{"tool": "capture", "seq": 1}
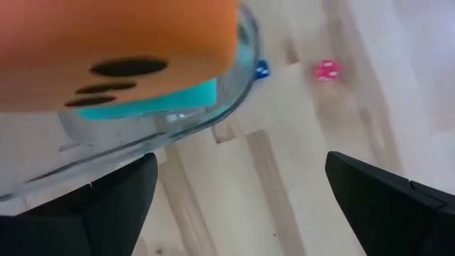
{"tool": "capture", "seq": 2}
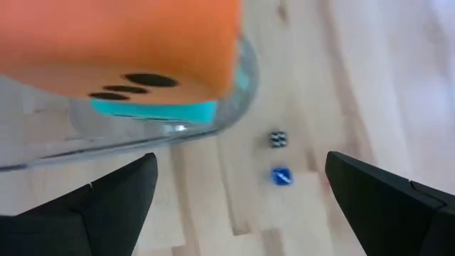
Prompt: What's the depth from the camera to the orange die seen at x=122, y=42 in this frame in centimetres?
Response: 5.3

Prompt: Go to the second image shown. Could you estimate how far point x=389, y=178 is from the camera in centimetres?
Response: 7.7

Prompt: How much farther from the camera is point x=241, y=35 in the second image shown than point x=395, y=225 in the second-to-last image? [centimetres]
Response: 14.9

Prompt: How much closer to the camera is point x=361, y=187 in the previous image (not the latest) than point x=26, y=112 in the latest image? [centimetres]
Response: 12.9

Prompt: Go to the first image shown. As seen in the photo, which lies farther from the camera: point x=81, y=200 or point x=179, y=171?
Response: point x=179, y=171

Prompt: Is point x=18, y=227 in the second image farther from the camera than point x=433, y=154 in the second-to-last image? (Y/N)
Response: N.

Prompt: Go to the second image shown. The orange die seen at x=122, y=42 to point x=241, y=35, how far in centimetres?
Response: 18.4

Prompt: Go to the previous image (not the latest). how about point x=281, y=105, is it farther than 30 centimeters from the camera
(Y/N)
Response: N.

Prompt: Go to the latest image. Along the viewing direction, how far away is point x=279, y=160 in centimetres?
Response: 21.3

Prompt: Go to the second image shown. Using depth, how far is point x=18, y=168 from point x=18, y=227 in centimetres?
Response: 22.7

